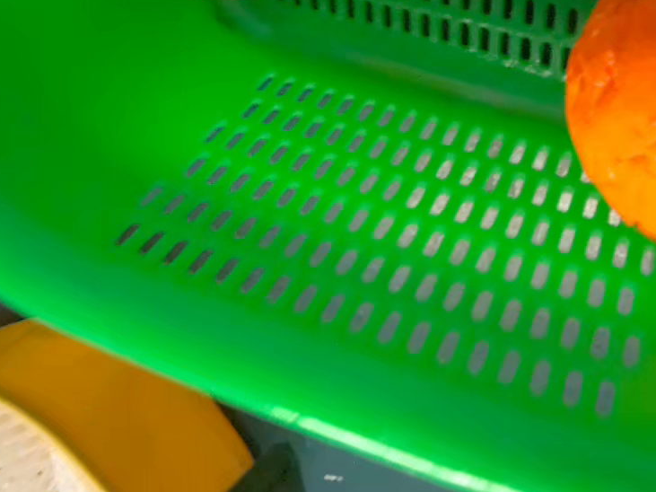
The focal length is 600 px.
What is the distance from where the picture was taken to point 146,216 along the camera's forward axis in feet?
0.58

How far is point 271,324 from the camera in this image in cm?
15.4

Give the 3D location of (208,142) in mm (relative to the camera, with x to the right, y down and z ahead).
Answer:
(-31, -29, 191)

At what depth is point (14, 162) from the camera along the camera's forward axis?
0.604ft

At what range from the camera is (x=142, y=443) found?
13.36 inches

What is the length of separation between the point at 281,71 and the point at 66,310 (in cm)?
8.2

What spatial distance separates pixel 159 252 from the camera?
0.17 m

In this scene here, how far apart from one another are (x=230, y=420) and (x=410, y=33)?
25.7 cm

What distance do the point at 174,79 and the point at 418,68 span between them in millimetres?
73

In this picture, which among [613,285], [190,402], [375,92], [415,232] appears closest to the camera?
[613,285]

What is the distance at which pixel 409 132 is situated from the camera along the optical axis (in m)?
0.18

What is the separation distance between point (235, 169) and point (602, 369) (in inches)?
4.35

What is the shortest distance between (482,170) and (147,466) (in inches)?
9.26

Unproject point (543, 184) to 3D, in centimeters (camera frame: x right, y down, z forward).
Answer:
(5.8, -1.5, 15.9)

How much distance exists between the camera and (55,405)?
1.055 ft

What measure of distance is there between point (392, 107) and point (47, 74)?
91 mm

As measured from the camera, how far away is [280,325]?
154 millimetres

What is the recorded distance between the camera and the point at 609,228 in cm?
14.5

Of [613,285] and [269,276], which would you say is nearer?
[613,285]

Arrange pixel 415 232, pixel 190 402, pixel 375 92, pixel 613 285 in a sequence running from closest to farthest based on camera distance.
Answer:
pixel 613 285 < pixel 415 232 < pixel 375 92 < pixel 190 402

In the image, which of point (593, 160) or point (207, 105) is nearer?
point (593, 160)

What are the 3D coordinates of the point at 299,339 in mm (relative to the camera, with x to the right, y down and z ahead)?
(-4, 19, 151)

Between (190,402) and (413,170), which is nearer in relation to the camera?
(413,170)
